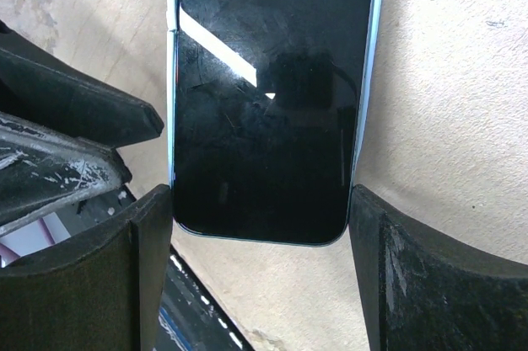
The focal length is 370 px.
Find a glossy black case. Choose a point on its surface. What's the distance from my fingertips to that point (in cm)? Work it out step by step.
Where the fingertips would meet: pixel (261, 192), depth: about 15.0 cm
Glossy black case: pixel (272, 13), depth: about 12.9 cm
Ahead = object depth - fingertip depth = 12.9 - 15.0 = -2.1 cm
Right of the fingertips: about 0.4 cm
Down from the fingertips: about -6.5 cm
Distance = sqrt(ahead^2 + right^2 + down^2) = sqrt((-2.1)^2 + 0.4^2 + (-6.5)^2) = 6.8 cm
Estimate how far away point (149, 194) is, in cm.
13.0
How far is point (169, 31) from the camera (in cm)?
13.5
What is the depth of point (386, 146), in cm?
15.4
